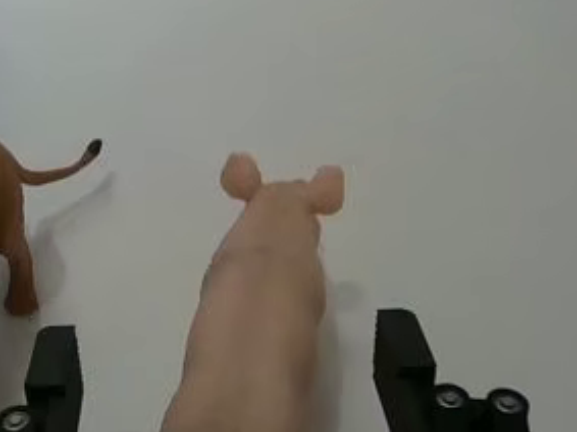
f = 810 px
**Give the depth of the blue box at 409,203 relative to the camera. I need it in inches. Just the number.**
Not in the image.

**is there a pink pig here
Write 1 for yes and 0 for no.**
1

